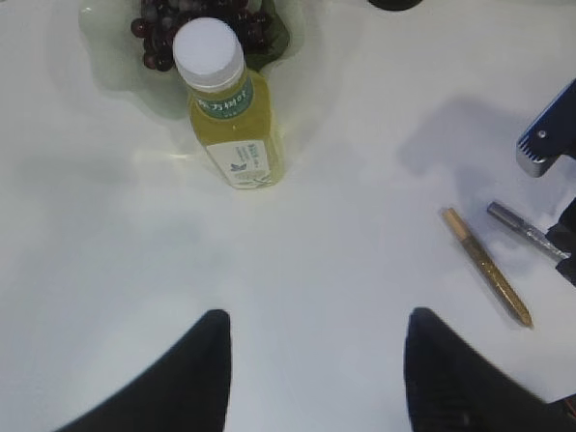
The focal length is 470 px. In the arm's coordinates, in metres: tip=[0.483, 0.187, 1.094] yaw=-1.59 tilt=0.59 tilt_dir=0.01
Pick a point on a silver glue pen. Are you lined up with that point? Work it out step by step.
Silver glue pen: pixel (527, 231)
Spot straight below the gripper: (320, 329)
Offset right in the picture ≈ 0.194 m
Offset up in the picture ≈ 0.093 m
Picture right, in the arm's axes = (cos(yaw), sin(yaw)) = (cos(-1.59), sin(-1.59)) = (-0.019, -1.000)
Picture up, in the arm's axes = (-sin(yaw), cos(yaw)) = (1.000, -0.019)
Move = offset right × picture right + offset up × picture up = 0.194 × (-0.019, -1.000) + 0.093 × (1.000, -0.019) = (0.089, -0.196) m
Goal = tip + move = (0.483, 0.187) + (0.089, -0.196) = (0.572, -0.009) m
Distance to move = √(0.089² + (-0.196)²) = 0.215 m
Lined up (within 0.02 m)? 0.215 ≥ 0.02, so no
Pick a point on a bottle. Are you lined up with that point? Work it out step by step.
Bottle: pixel (230, 113)
Spot straight below the gripper: (320, 329)
Offset right in the picture ≈ -0.062 m
Offset up in the picture ≈ 0.145 m
Picture right, in the arm's axes = (cos(yaw), sin(yaw)) = (cos(-1.59), sin(-1.59)) = (-0.019, -1.000)
Picture up, in the arm's axes = (-sin(yaw), cos(yaw)) = (1.000, -0.019)
Move = offset right × picture right + offset up × picture up = -0.062 × (-0.019, -1.000) + 0.145 × (1.000, -0.019) = (0.146, 0.059) m
Goal = tip + move = (0.483, 0.187) + (0.146, 0.059) = (0.629, 0.246) m
Distance to move = √(0.146² + 0.059²) = 0.157 m
Lined up (within 0.02 m)? 0.157 ≥ 0.02, so no
